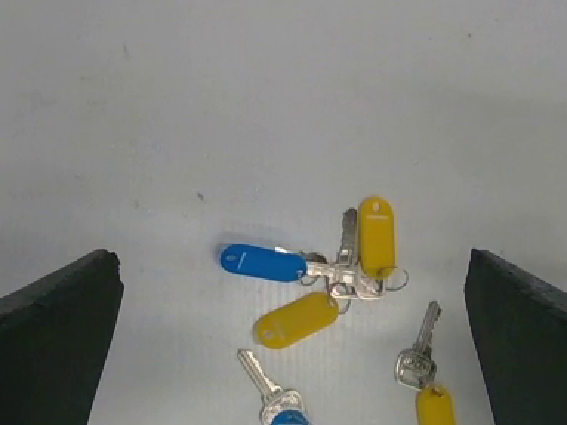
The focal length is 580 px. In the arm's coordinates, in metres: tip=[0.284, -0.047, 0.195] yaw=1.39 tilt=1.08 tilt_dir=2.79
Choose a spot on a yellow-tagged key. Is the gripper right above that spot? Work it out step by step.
Yellow-tagged key: at (314, 311)
Spot straight below the gripper: (202, 279)
Error right in the image ≈ 0.062 m
Error up in the image ≈ -0.017 m
Image right, in the arm's axes = (cos(yaw), sin(yaw)) = (cos(1.39), sin(1.39)) = (0.180, 0.984)
Image up, in the arm's axes = (-sin(yaw), cos(yaw)) = (-0.984, 0.180)
Move = error right * image right + error up * image up = 0.062 * (0.180, 0.984) + (-0.017) * (-0.984, 0.180) = (0.028, 0.058) m
Target = tip + move = (0.284, -0.047) + (0.028, 0.058) = (0.312, 0.011) m
Distance to move = sqrt(0.028^2 + 0.058^2) = 0.064 m
Lined up (within 0.02 m)? 0.064 >= 0.02, so no
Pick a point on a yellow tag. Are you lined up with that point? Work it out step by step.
Yellow tag: at (376, 218)
Spot straight below the gripper: (202, 279)
Error right in the image ≈ 0.102 m
Error up in the image ≈ 0.037 m
Image right, in the arm's axes = (cos(yaw), sin(yaw)) = (cos(1.39), sin(1.39)) = (0.180, 0.984)
Image up, in the arm's axes = (-sin(yaw), cos(yaw)) = (-0.984, 0.180)
Move = error right * image right + error up * image up = 0.102 * (0.180, 0.984) + 0.037 * (-0.984, 0.180) = (-0.018, 0.107) m
Target = tip + move = (0.284, -0.047) + (-0.018, 0.107) = (0.266, 0.060) m
Distance to move = sqrt((-0.018)^2 + 0.107^2) = 0.109 m
Lined up (within 0.02 m)? 0.109 >= 0.02, so no
